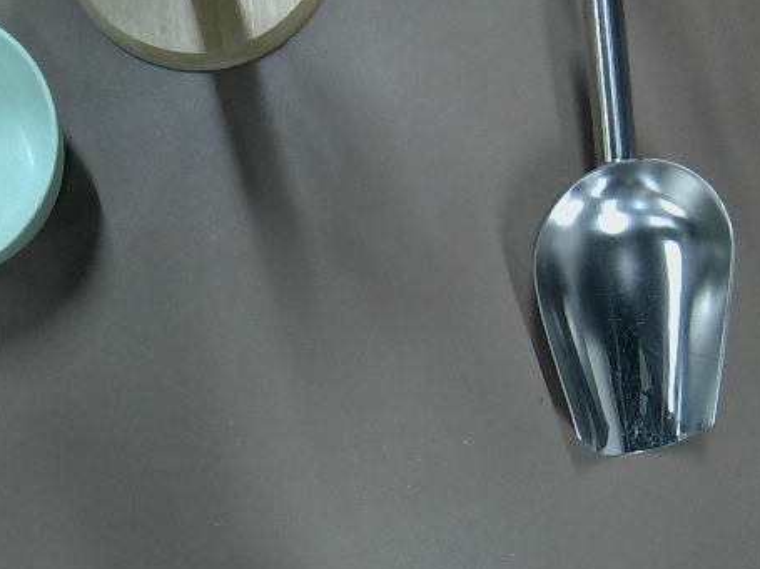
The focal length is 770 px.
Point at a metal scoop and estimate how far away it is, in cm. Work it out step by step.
Location: (635, 246)
Edges: (545, 223), (729, 223)
Apparent span = 729 - 545 = 184 px
Actual span ≈ 8.7 cm
Distance from the camera = focal length · actual span / apparent span = 770 · 8.7 / 184 = 36.4 cm
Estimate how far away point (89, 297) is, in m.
0.417
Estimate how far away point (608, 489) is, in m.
0.406
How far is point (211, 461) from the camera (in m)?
0.412
